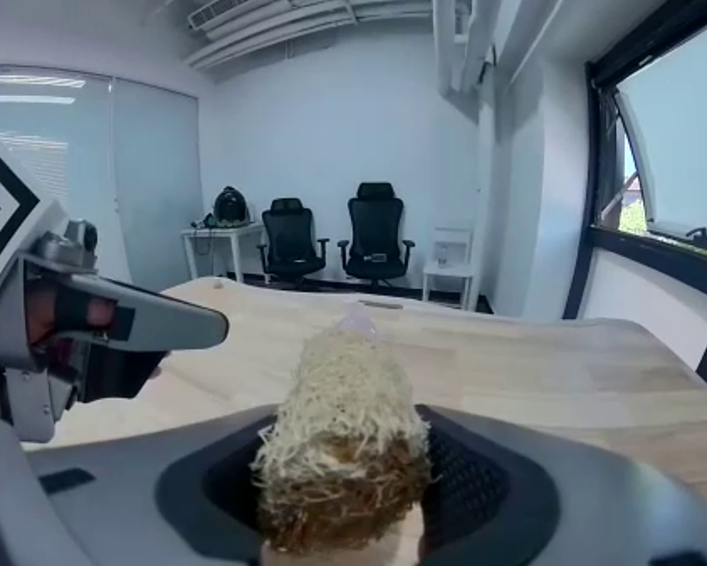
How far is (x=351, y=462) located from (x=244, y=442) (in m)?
0.035

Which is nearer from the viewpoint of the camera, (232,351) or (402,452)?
(402,452)

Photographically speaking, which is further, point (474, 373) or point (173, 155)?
point (173, 155)

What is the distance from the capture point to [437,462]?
77mm

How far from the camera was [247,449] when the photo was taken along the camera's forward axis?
70mm

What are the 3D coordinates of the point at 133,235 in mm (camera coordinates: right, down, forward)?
(-2304, -494, 2149)

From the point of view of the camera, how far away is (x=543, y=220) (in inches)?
45.31

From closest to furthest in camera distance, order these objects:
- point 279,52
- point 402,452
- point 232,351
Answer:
point 402,452 → point 232,351 → point 279,52

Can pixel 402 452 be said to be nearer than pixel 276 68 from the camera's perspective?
Yes

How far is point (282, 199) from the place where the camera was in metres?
2.580

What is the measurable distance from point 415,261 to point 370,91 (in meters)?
1.784

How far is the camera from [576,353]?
1.198 ft

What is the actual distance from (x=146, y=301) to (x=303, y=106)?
3.012 meters

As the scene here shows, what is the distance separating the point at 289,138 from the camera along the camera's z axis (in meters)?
2.529

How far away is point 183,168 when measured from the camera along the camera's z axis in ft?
8.654

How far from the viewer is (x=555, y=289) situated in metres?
1.218

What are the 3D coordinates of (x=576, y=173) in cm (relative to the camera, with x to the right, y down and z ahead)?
(117.2, -57.7, 100.8)

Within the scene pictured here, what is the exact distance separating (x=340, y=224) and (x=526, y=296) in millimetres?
1882

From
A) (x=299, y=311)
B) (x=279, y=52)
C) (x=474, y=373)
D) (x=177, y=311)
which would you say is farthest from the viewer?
(x=279, y=52)

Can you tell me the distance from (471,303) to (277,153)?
2.535 m

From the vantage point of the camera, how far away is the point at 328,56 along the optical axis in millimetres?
2167

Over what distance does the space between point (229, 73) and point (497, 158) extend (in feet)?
10.846

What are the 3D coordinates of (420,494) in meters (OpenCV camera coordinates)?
(0.024, 0.078, 0.075)
